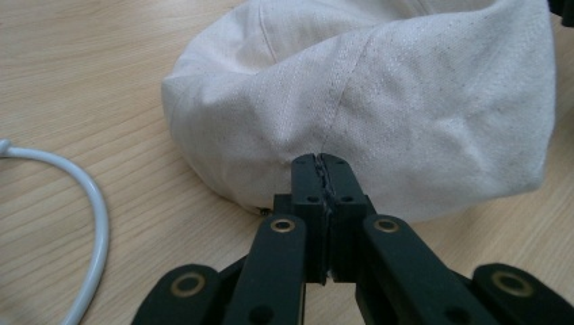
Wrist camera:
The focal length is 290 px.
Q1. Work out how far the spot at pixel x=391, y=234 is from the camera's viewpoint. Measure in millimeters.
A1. 68 millimeters

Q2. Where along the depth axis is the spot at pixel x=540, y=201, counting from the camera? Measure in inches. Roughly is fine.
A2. 7 inches

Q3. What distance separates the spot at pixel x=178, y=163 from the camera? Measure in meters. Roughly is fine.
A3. 0.17 meters

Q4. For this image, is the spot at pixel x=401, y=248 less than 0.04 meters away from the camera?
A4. No

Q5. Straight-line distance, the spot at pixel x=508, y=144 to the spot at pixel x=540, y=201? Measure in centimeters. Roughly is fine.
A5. 11 centimeters

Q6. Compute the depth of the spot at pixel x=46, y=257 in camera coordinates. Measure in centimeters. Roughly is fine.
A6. 13 centimeters

